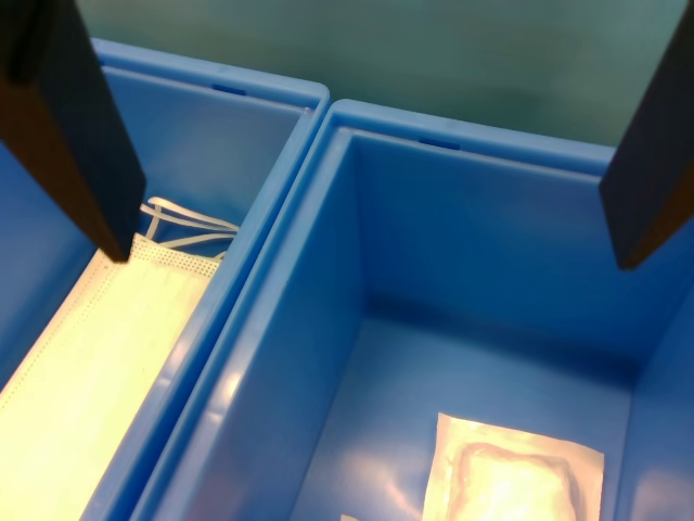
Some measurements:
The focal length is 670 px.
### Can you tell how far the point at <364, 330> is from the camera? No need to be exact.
35 cm

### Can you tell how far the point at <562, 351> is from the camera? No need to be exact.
33 cm

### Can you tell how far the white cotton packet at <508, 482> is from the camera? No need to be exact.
28 cm

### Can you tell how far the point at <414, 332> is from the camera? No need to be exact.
35 cm

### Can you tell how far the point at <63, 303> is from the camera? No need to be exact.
34 cm

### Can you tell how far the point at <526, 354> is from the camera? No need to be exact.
33 cm

